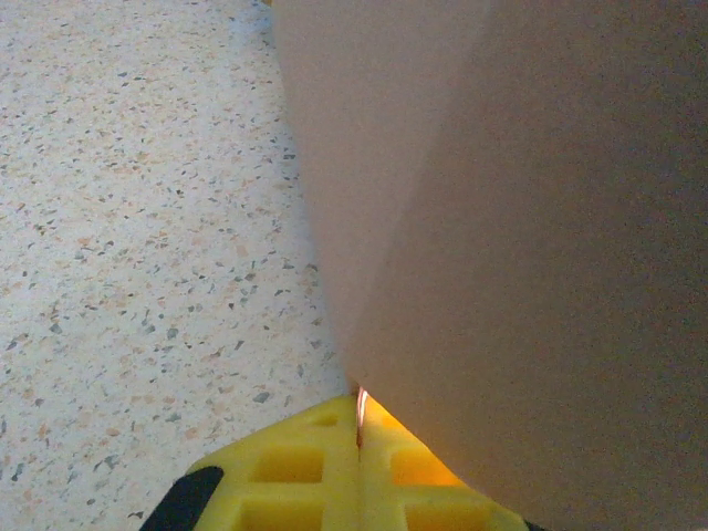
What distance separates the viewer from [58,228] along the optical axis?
15.3 cm

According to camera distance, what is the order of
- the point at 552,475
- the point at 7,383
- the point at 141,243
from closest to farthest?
the point at 552,475 < the point at 7,383 < the point at 141,243

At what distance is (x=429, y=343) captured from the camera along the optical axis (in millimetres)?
68

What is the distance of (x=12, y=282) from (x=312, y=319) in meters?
0.100

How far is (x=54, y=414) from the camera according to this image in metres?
0.115

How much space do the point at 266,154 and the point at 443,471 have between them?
5.55 inches

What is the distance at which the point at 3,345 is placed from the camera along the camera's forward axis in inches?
4.98

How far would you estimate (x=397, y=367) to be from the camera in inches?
3.00

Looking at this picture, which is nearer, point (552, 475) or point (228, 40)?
point (552, 475)

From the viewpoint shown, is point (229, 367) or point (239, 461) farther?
point (229, 367)

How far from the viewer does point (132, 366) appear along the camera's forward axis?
12.3cm

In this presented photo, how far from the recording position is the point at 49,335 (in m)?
0.128

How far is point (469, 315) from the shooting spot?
6.1 cm

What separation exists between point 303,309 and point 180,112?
11.9 centimetres

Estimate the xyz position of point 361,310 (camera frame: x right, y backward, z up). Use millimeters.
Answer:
(1, -83, -9)

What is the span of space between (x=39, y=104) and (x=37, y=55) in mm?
46

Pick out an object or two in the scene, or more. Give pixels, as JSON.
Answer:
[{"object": "paper box", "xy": [531, 221]}]

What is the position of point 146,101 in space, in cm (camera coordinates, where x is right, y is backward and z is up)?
(-9.6, -19.7, 7.6)
